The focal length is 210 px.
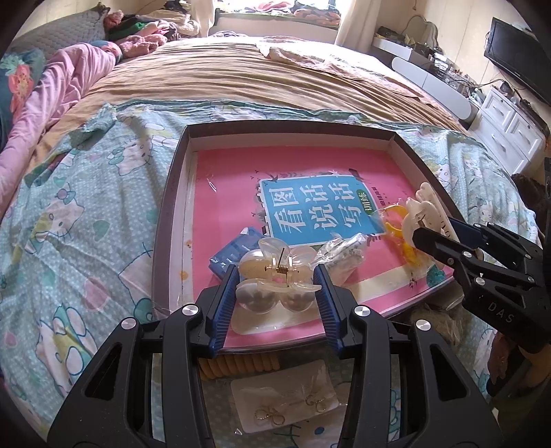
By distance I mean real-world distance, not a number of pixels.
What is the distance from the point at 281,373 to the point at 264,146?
0.241 metres

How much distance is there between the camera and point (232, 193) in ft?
0.678

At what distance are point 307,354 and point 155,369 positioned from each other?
0.109 m

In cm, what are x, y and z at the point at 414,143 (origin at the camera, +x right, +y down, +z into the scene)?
(26.9, -14.8, 32.6)

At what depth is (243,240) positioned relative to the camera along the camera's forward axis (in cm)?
14.8

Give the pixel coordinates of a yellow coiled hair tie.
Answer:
(240,364)

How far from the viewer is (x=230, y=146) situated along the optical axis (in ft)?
0.807

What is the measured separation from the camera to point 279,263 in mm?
104

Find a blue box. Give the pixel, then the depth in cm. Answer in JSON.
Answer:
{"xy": [234, 252], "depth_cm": 14.1}

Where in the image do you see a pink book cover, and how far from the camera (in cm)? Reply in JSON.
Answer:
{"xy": [307, 179], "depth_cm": 22.8}

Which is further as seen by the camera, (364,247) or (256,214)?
(256,214)

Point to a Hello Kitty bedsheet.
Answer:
(68, 221)

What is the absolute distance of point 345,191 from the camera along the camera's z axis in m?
0.222

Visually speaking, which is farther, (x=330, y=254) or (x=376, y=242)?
(x=376, y=242)

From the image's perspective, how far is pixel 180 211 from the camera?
0.176 metres

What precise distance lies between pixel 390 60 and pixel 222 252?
8.718 feet

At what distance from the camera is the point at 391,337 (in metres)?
0.063

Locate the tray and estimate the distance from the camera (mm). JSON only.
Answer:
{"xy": [172, 221], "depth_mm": 155}

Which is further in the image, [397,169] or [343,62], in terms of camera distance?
[343,62]

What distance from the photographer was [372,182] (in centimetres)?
24.2

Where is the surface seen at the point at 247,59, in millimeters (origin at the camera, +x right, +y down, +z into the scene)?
(-96, -550, 569)

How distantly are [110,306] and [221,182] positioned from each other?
161 mm
